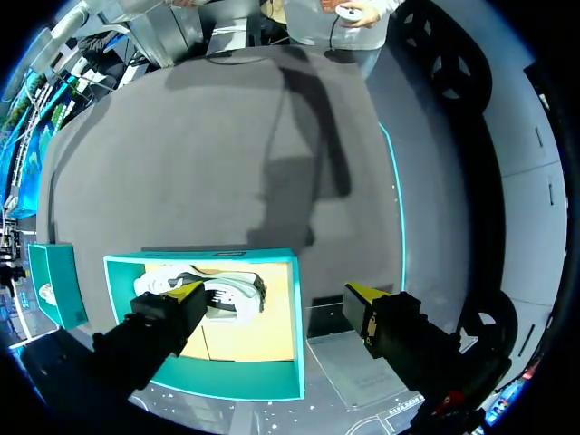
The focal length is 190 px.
Operator: Report the depth value at the shoe @ 232,292. Answer in cm. A rough figure will do.
Robot: In this image, the depth of the shoe @ 232,292 is roughly 30 cm.
Operator: Say whether the surface at 347,104 is located less than 100 cm from the camera that shot this. Write 1 for yes and 0 for no.
Robot: 1
Operator: What's the depth of the surface at 401,88 in this frame? Answer in cm. A rough figure will do.
Robot: The depth of the surface at 401,88 is 136 cm.
